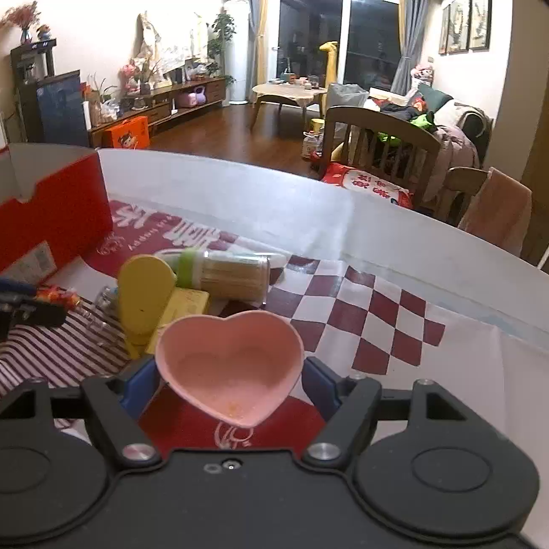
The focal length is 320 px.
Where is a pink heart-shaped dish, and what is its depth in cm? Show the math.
Location: (235, 366)
Edges: (172, 322), (289, 392)
Span in pixels = √((289 - 172)² + (392 - 322)²) = 136 px
Actual span ≈ 6.3 cm
Depth = focal length × actual span / span in pixels = 320 × 6.3 / 136 = 14.8 cm
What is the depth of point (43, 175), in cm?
39.6
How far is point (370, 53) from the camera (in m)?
3.170
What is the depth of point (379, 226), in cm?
39.8
